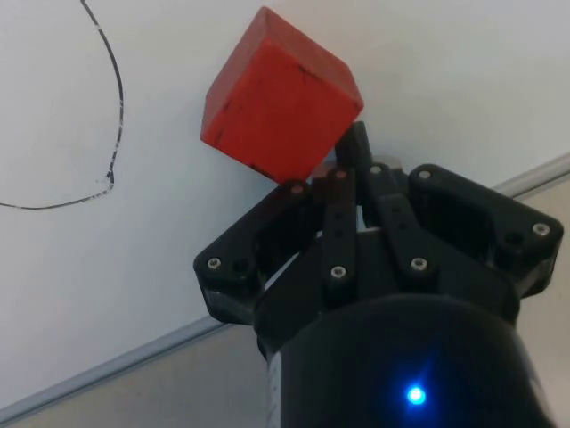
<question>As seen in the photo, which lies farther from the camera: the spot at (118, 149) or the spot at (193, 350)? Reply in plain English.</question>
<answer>Between the spot at (118, 149) and the spot at (193, 350), the greater distance from the camera belongs to the spot at (193, 350).</answer>
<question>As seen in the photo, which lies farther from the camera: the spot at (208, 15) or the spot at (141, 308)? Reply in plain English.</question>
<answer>Between the spot at (208, 15) and the spot at (141, 308), the greater distance from the camera belongs to the spot at (141, 308).</answer>
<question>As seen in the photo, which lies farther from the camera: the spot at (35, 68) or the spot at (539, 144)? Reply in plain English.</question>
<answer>Between the spot at (35, 68) and the spot at (539, 144), the greater distance from the camera belongs to the spot at (539, 144).</answer>
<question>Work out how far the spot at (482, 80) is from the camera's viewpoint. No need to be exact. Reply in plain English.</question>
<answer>The range from the camera to the spot at (482, 80) is 267 millimetres.</answer>
